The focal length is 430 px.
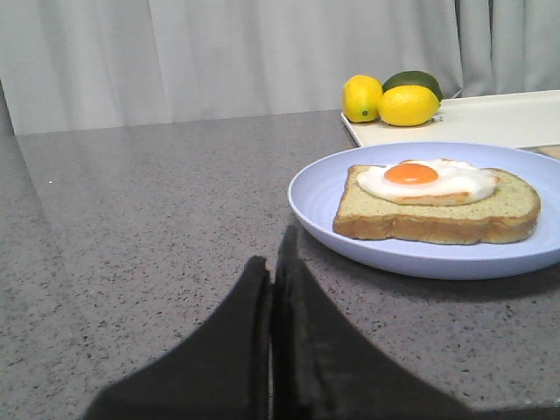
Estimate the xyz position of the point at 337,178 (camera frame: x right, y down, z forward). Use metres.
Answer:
(0.052, -0.011, 0.397)

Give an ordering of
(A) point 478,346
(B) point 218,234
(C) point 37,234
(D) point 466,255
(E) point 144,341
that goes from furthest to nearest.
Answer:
(C) point 37,234 > (B) point 218,234 > (D) point 466,255 > (E) point 144,341 > (A) point 478,346

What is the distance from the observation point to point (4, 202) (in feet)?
1.52

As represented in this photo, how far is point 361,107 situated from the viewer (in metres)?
0.61

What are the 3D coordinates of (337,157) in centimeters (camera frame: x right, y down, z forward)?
(5.4, -3.1, 41.3)

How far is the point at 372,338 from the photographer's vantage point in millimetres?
225

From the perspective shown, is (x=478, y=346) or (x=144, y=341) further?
(x=144, y=341)

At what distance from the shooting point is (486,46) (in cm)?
72.6

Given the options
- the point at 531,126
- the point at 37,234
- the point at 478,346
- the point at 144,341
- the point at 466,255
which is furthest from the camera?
the point at 531,126

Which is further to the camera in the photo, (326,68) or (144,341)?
(326,68)

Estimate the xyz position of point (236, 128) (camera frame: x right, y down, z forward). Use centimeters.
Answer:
(-7.1, -10.1, 69.2)

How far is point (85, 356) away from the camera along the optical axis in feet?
0.76

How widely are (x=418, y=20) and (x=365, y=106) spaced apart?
22.5cm

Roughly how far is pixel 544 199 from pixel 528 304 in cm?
13.2

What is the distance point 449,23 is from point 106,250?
650 millimetres

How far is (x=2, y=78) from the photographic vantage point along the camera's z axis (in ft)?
2.44

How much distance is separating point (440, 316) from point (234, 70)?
597 millimetres

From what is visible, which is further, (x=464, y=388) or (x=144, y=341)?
(x=144, y=341)

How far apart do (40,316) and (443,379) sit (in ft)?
0.77

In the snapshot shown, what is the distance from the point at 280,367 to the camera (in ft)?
0.30

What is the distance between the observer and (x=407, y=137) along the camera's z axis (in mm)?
556

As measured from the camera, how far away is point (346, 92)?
636mm

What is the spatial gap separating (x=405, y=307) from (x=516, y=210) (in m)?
0.11
